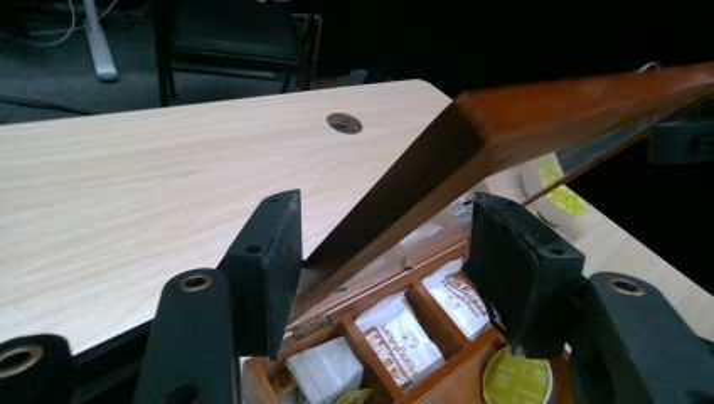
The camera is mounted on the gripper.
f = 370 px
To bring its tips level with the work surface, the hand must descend 18.0 cm.
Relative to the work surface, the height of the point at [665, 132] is 19.6 cm.
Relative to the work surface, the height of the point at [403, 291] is 4.5 cm.
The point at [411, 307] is 3.6 cm above the work surface.
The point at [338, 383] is 4.6 cm above the work surface.
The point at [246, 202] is 0.0 cm above the work surface.
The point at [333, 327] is 4.8 cm above the work surface.
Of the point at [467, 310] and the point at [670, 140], the point at [670, 140] is higher.
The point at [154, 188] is 0.0 cm above the work surface.
